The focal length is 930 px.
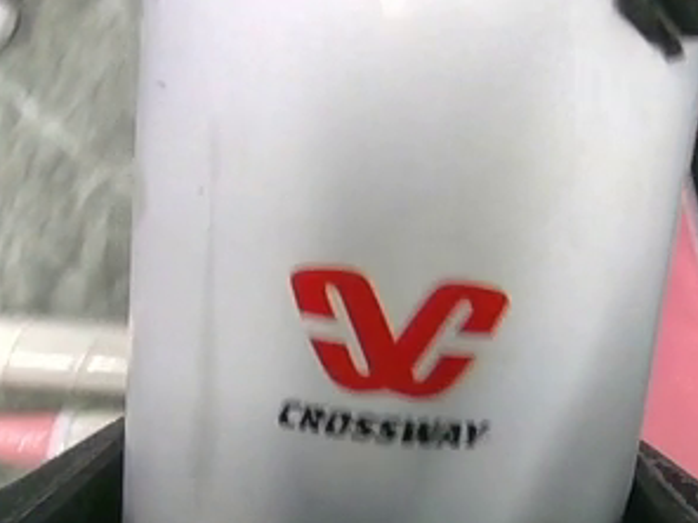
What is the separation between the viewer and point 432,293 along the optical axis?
81 mm

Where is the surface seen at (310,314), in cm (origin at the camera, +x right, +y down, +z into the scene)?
(-0.3, 0.5, 8.3)

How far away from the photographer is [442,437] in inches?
3.32

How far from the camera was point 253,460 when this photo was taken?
88 mm

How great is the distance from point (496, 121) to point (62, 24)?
1.243ft

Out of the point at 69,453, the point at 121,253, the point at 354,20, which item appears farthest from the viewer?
the point at 121,253

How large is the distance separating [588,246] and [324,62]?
29 mm

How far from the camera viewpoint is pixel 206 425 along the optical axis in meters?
0.090

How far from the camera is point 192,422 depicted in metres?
0.091

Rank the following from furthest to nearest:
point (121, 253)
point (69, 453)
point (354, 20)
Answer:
point (121, 253) → point (69, 453) → point (354, 20)

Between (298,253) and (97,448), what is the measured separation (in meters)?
0.060

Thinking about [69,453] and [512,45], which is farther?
[69,453]

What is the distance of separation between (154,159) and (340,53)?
2.4 centimetres

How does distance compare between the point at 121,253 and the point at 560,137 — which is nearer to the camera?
the point at 560,137

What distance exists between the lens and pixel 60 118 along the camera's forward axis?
15.73 inches

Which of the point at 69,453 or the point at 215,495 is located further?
the point at 69,453

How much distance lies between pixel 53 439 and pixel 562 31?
28.4cm

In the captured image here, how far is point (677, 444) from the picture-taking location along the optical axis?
0.329m

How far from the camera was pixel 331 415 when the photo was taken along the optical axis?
84 millimetres

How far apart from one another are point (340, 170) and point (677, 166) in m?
0.036

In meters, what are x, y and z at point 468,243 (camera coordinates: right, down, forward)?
(0.010, -0.001, 0.080)

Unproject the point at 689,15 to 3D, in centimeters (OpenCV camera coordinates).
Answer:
(3.1, -2.2, 8.2)

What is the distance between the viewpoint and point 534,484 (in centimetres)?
8.9
